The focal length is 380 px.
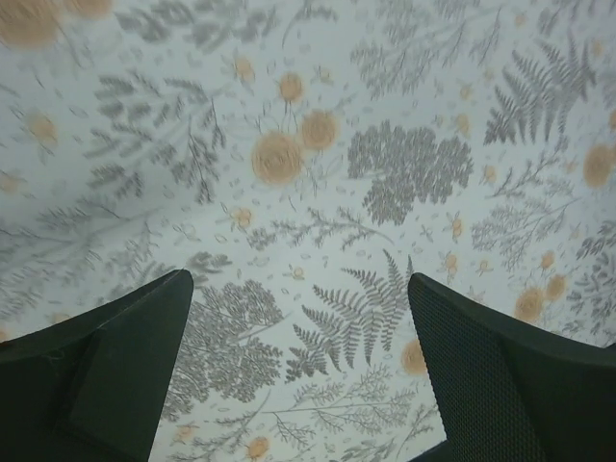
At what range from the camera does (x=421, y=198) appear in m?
0.341

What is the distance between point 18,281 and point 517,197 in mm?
434

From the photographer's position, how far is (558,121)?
381 millimetres

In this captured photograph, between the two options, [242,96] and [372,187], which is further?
[372,187]

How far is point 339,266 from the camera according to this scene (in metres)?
0.325

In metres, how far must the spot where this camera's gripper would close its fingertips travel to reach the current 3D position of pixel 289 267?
0.162

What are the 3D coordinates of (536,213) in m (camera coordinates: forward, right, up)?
(0.393, 0.248, 0.022)

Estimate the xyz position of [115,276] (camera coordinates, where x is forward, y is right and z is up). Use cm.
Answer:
(26.8, -13.2, -3.0)

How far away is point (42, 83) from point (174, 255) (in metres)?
0.138

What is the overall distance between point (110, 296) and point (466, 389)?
0.815 feet

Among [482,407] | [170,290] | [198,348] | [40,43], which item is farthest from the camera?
[198,348]

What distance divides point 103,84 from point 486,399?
0.271 metres

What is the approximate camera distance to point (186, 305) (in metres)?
0.147

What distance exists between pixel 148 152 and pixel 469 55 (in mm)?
285

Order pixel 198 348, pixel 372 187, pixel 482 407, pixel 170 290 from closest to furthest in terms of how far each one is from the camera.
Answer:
pixel 482 407, pixel 170 290, pixel 198 348, pixel 372 187

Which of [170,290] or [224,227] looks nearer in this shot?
[170,290]

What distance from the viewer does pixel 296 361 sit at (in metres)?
0.328

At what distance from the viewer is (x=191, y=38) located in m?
0.258

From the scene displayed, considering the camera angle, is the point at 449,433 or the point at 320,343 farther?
the point at 320,343

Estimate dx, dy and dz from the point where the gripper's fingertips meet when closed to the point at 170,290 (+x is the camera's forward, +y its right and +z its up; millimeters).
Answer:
(-20, -43, -1)

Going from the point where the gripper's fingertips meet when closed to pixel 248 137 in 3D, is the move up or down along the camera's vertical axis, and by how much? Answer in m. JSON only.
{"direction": "up", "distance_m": 0.091}

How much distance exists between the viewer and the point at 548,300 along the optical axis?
0.421 metres

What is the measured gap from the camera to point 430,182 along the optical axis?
34.2cm

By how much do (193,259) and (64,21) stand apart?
173mm

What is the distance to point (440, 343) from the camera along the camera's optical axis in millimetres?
115

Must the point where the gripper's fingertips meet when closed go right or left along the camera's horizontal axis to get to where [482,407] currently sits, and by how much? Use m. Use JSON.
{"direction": "right", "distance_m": 0.045}

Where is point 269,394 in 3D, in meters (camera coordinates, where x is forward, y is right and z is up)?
(0.324, -0.027, -0.138)
